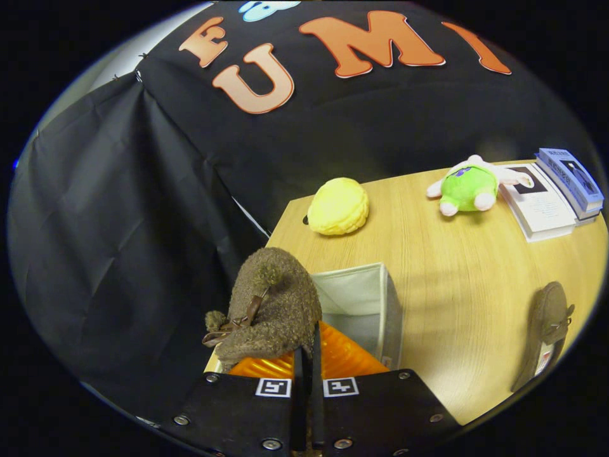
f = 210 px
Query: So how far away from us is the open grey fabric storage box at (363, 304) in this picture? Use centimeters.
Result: 27.5
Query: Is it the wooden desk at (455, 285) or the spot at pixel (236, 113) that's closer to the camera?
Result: wooden desk at (455, 285)
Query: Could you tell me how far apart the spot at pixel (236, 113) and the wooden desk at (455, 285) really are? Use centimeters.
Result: 89.4
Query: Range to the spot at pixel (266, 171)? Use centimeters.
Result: 84.7
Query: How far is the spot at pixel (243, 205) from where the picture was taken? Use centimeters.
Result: 102.4
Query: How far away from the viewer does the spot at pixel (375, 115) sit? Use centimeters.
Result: 51.9
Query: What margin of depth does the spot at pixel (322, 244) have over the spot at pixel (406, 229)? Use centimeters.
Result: 10.4
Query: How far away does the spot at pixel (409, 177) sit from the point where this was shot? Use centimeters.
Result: 56.1
